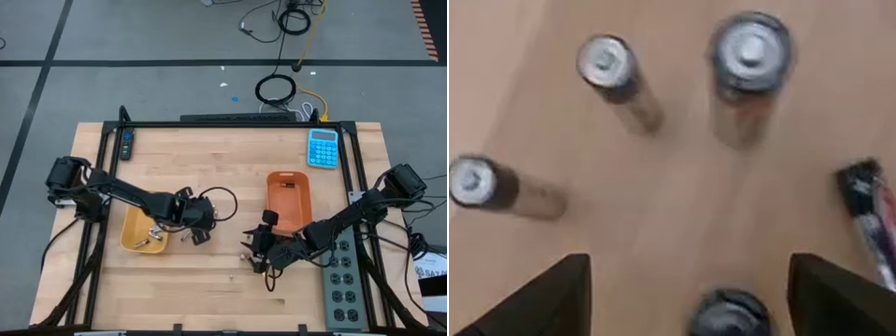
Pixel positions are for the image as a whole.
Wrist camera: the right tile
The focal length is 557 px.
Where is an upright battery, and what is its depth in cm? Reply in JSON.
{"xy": [727, 331], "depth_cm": 8.8}
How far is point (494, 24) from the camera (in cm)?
15.3
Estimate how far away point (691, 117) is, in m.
0.143
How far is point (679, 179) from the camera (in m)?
0.142
